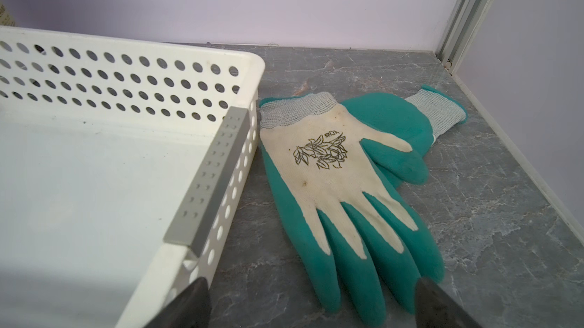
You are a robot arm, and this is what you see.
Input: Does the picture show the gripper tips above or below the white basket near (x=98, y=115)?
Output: below
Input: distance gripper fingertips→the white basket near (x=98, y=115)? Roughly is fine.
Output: 0.27 meters
